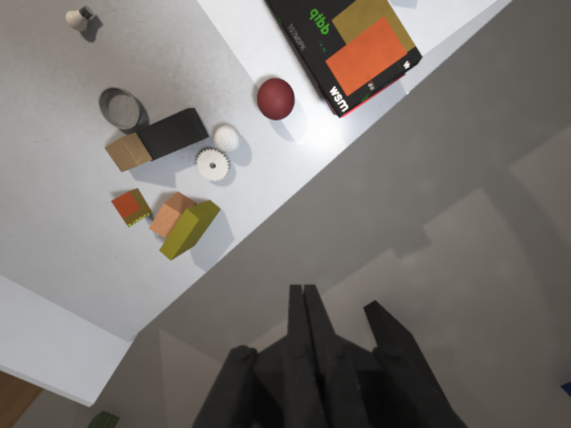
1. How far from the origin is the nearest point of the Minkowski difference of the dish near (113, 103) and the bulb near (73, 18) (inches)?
2.8 inches
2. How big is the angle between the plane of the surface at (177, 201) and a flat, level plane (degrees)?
90°
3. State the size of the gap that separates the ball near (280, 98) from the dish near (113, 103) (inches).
7.4 inches
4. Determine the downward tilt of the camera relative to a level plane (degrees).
64°
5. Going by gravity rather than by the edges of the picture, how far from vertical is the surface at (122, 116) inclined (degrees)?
90°
